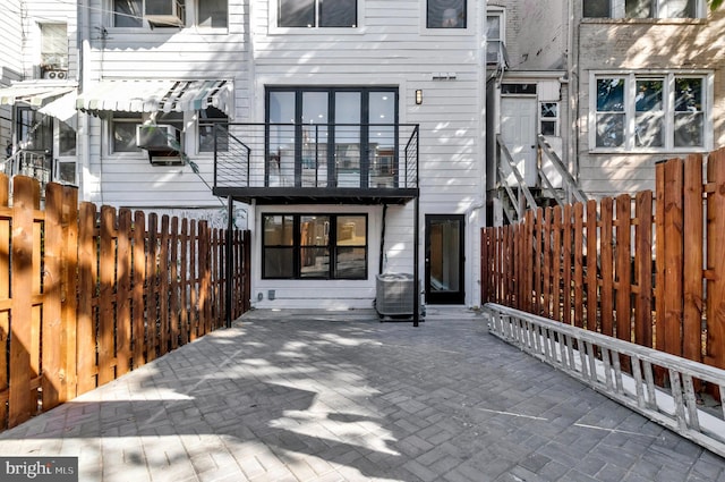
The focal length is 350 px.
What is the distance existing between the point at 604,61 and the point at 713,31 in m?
2.96

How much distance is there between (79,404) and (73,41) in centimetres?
1001

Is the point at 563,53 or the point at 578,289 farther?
the point at 563,53

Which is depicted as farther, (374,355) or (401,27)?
(401,27)

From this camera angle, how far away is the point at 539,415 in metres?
3.38

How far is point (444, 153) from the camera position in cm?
921

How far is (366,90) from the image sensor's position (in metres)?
9.25

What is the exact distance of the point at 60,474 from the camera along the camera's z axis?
250 cm

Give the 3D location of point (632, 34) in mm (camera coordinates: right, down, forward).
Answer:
(7470, -5700, 9680)

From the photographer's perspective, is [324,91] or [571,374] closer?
[571,374]

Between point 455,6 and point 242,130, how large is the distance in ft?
21.3

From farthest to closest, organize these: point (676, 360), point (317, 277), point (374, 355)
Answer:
point (317, 277) → point (374, 355) → point (676, 360)

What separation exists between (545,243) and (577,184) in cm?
424

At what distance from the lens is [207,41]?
363 inches

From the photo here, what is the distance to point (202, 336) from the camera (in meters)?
6.36

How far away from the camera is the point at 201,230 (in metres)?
6.41

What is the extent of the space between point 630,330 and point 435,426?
9.14 ft

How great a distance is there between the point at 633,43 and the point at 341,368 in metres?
11.7

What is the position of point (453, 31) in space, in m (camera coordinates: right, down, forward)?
(2.39, -5.49, 9.17)

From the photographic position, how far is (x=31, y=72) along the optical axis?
9.64 metres

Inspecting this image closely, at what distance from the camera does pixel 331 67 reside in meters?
9.16

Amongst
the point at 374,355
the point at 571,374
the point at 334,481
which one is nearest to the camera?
the point at 334,481

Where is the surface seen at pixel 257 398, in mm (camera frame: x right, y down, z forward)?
(-1123, 1688, 3752)
